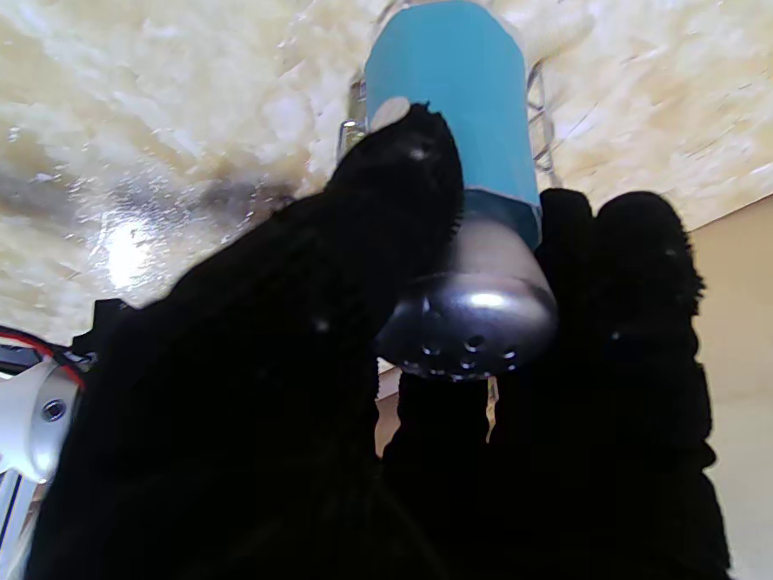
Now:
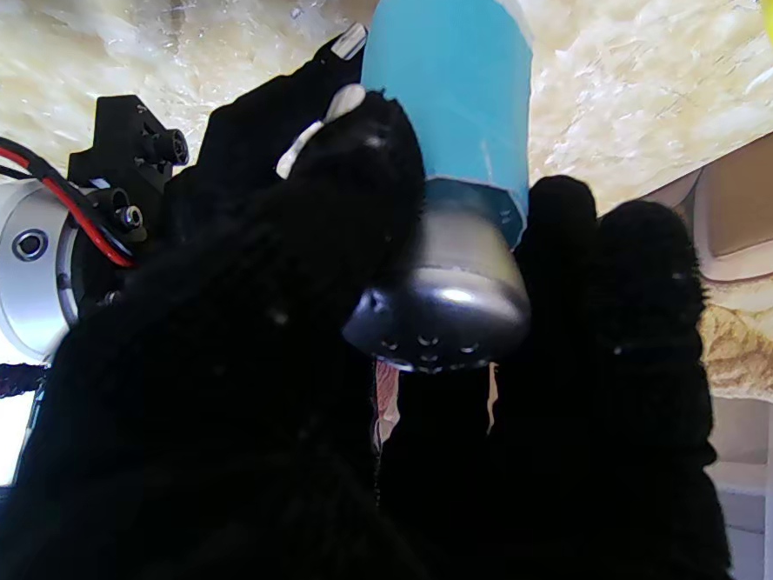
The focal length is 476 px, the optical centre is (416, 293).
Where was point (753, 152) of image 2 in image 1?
hidden
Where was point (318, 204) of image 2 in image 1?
on the gripper
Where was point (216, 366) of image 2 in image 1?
on the gripper
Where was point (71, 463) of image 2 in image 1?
on the gripper
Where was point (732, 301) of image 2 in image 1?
hidden
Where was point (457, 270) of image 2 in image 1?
moved
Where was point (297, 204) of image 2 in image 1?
on the gripper
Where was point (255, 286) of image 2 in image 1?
on the gripper
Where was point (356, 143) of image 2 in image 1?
on the gripper
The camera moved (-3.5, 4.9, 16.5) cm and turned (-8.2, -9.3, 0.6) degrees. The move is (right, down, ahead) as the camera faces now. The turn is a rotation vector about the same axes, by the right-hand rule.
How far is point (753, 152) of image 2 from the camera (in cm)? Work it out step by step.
In image 1: hidden, so can't triangulate
Depth ≈ 36.8 cm
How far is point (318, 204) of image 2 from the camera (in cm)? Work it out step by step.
In image 1: it moves with the camera, so can't triangulate
Depth ≈ 7.7 cm
